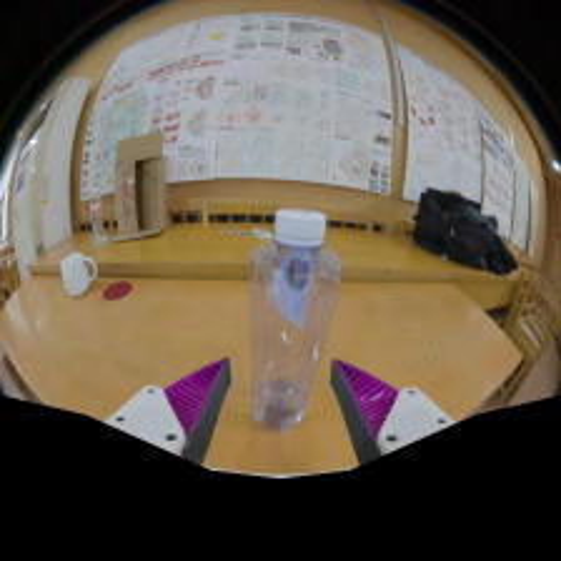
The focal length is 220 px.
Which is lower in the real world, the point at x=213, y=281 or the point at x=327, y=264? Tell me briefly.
Of the point at x=213, y=281 and the point at x=327, y=264, the point at x=213, y=281 is lower.

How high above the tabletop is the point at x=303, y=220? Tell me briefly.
The point at x=303, y=220 is 22.8 centimeters above the tabletop.

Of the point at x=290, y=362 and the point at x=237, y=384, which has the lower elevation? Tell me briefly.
Of the point at x=290, y=362 and the point at x=237, y=384, the point at x=237, y=384 is lower.

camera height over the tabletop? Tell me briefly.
The camera is 25.3 centimeters above the tabletop.

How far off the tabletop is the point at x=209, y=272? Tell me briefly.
Relative to the tabletop, the height of the point at x=209, y=272 is 2.0 centimeters.

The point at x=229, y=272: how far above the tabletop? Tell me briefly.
Measured up from the tabletop, the point at x=229, y=272 is at 2.0 centimeters.

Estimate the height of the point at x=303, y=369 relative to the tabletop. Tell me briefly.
Measured up from the tabletop, the point at x=303, y=369 is at 11.9 centimeters.

